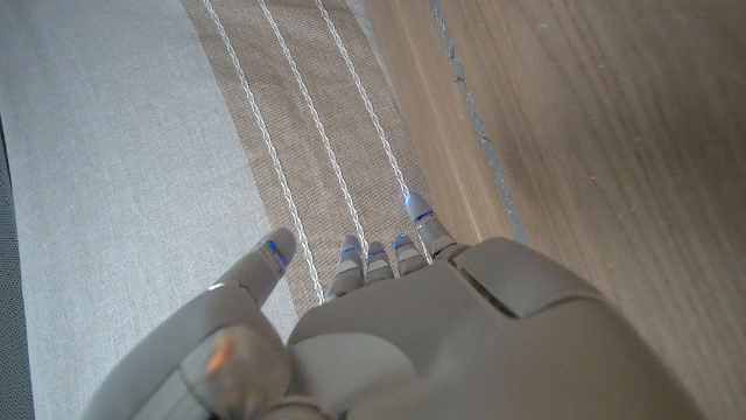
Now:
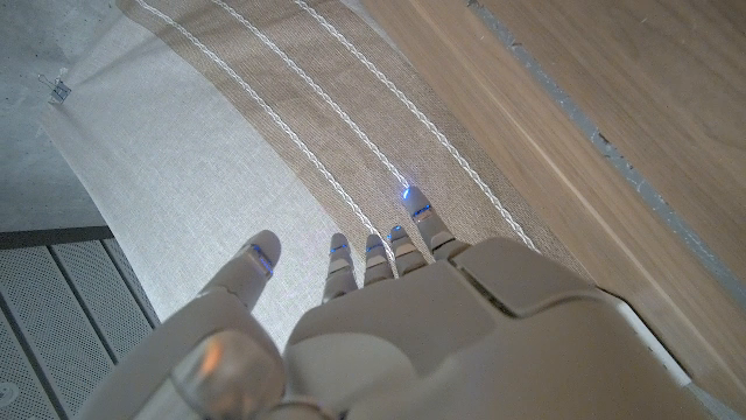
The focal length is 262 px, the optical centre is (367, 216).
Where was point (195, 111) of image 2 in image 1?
[164, 48]
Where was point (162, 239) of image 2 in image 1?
[65, 166]
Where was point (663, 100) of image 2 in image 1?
[593, 257]
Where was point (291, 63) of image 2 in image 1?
[286, 51]
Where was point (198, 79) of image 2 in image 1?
[182, 19]
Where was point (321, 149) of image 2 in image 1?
[284, 148]
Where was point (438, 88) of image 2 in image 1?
[417, 141]
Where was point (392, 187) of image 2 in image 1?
[341, 216]
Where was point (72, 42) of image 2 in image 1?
out of view
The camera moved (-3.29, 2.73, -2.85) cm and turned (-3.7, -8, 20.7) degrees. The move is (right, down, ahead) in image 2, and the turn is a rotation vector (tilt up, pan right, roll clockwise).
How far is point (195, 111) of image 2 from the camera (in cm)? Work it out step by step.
Same point in image 1: (164, 48)
Lens distortion: small, but non-square pixels can throw off triangulation
Estimated depth ≈ 64.2 cm
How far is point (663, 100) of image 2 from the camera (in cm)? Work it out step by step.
Same point in image 1: (593, 257)
Lens distortion: small, but non-square pixels can throw off triangulation
Estimated depth ≈ 16.7 cm
